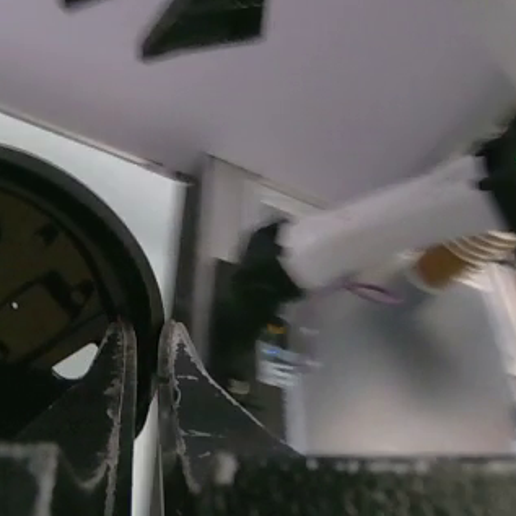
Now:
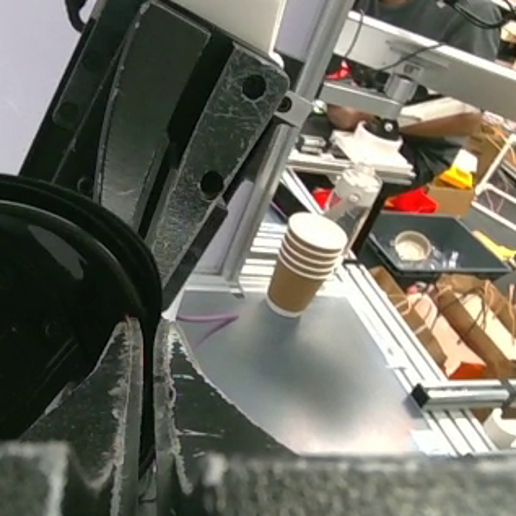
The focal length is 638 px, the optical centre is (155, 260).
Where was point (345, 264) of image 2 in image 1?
[499, 263]
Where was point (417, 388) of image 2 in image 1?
out of view
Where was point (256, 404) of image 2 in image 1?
[369, 359]
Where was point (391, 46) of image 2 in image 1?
out of view
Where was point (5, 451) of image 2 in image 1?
on the gripper
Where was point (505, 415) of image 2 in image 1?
out of view
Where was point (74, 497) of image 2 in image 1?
on the gripper
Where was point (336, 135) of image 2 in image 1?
out of view
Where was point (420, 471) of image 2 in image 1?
on the gripper
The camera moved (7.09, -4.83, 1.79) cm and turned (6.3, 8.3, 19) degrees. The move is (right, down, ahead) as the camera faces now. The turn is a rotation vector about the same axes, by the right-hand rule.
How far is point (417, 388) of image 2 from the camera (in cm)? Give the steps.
Same point in image 1: out of view, so can't triangulate
Depth by eye ~ 92.3 cm
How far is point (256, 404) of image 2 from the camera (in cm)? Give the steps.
Same point in image 1: (369, 359)
Lens distortion: small
With the camera's turn undone = (369, 359) rotated by (-6.3, -8.3, -19) degrees = (306, 366)
Parallax in x = 306 - 256 = 50 px
Pixels from centre = 306 - 155 = 151 px
Depth = (focal length * move right - pixels from centre * move ahead) / parallax = (638 * 7.09 - 151 * 1.79) / 50 = (4523.42 - 270.29) / 50 = 4253.13 / 50 = 85.1 cm
